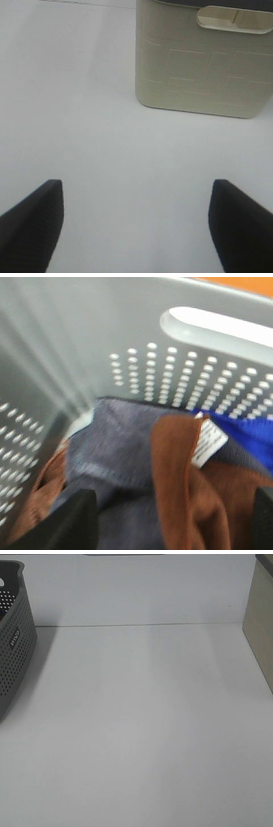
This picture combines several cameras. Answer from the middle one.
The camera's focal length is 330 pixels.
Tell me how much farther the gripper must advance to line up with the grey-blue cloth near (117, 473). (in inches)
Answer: 3.1 in.
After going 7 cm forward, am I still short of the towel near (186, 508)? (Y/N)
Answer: N.
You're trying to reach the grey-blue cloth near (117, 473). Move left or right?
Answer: Left.
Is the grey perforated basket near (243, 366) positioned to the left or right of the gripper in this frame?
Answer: Right.
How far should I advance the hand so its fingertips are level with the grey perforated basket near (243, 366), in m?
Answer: 0.060 m.
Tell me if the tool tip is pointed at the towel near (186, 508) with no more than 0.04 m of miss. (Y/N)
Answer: Y.
